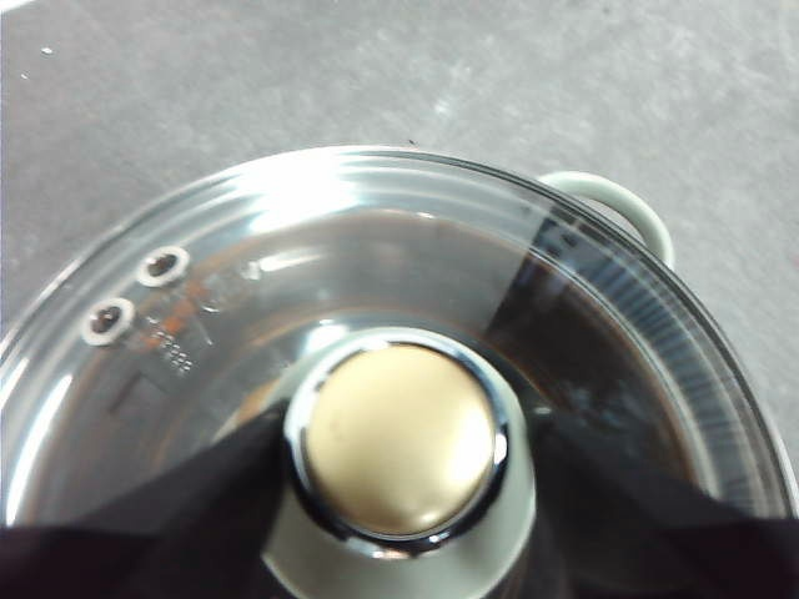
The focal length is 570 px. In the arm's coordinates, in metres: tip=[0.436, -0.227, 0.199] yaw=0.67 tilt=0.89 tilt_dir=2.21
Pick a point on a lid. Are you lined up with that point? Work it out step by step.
Lid: at (162, 340)
Spot straight below the gripper: (408, 414)
Error right in the image ≈ -0.084 m
Error up in the image ≈ 0.045 m
Image right, in the arm's axes = (cos(yaw), sin(yaw)) = (cos(0.67), sin(0.67)) = (0.784, 0.621)
Image up, in the arm's axes = (-sin(yaw), cos(yaw)) = (-0.621, 0.784)
Move = error right × image right + error up × image up = -0.084 × (0.784, 0.621) + 0.045 × (-0.621, 0.784) = (-0.094, -0.017) m
New position = tip + move = (0.436, -0.227) + (-0.094, -0.017) = (0.342, -0.244) m
Distance to move = √((-0.094)² + (-0.017)²) = 0.096 m
Lined up (within 0.02 m)? 0.096 ≥ 0.02, so no
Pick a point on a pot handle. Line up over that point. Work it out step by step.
Pot handle: at (589, 186)
Spot straight below the gripper: (408, 414)
Error right in the image ≈ 0.081 m
Error up in the image ≈ 0.122 m
Image right, in the arm's axes = (cos(yaw), sin(yaw)) = (cos(0.67), sin(0.67)) = (0.784, 0.621)
Image up, in the arm's axes = (-sin(yaw), cos(yaw)) = (-0.621, 0.784)
Move = error right × image right + error up × image up = 0.081 × (0.784, 0.621) + 0.122 × (-0.621, 0.784) = (-0.012, 0.146) m
New position = tip + move = (0.436, -0.227) + (-0.012, 0.146) = (0.424, -0.081) m
Distance to move = √((-0.012)² + 0.146²) = 0.146 m
Lined up before moving (within 0.02 m)? 0.146 ≥ 0.02, so no
